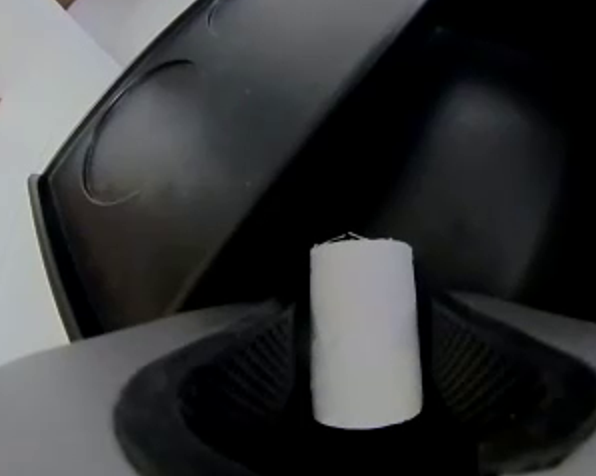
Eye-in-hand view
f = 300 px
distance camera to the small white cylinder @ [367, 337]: 0.09 meters
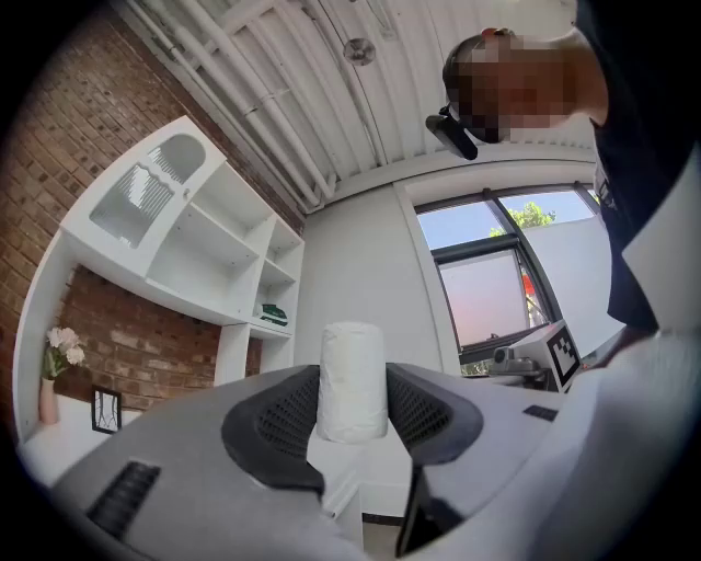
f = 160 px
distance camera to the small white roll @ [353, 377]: 0.09 meters
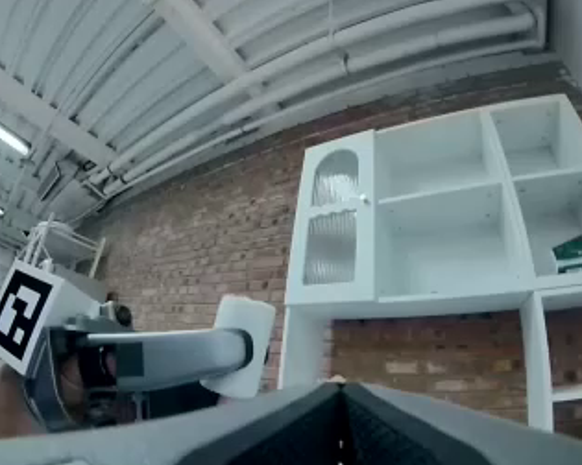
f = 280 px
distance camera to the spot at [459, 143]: 0.94 meters
